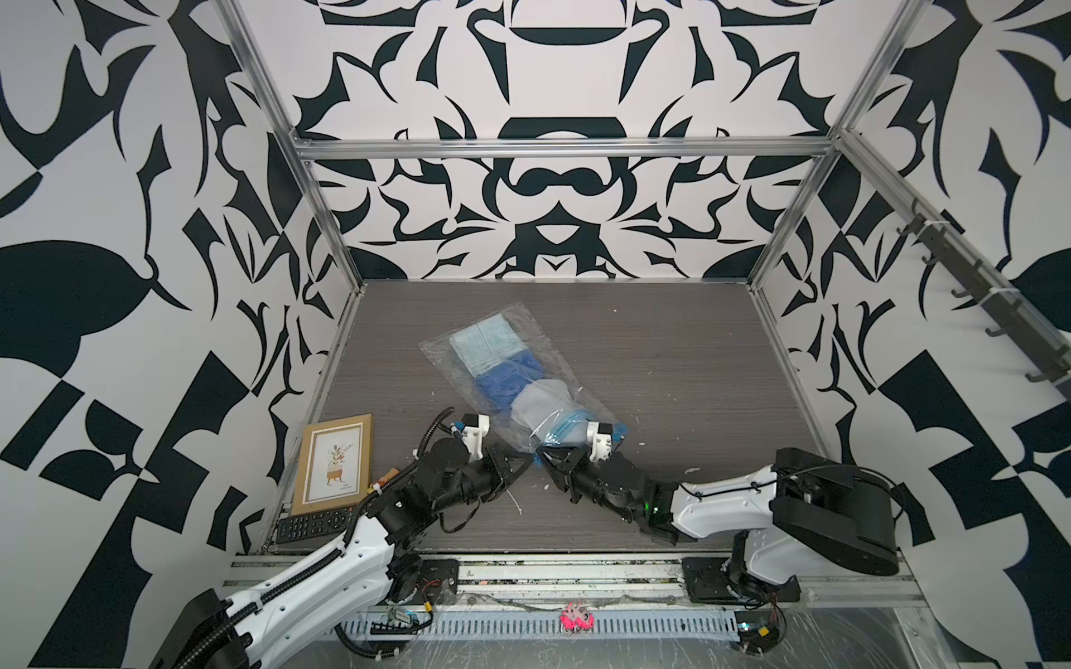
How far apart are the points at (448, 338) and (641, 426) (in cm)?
51.4
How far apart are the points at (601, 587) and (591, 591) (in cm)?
2.0
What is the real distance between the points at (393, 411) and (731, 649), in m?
0.783
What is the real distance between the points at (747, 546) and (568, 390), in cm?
43.9
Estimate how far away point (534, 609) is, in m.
0.732
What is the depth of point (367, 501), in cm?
60.9
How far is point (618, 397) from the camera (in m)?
0.996
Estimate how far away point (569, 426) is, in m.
0.788
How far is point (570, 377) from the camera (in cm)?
101.9
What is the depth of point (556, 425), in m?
0.801
